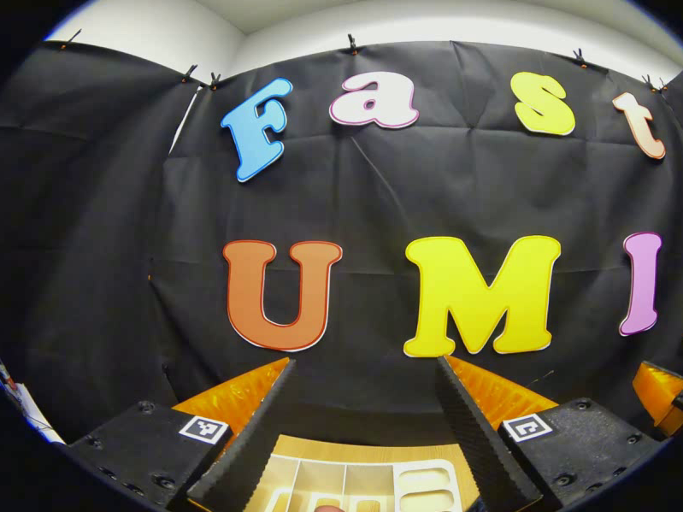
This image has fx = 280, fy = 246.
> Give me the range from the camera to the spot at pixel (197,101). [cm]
74.1 cm.
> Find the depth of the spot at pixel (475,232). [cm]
47.7 cm.
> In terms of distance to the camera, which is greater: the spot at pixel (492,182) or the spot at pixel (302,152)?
The spot at pixel (302,152).
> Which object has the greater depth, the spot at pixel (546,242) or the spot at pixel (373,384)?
The spot at pixel (373,384).
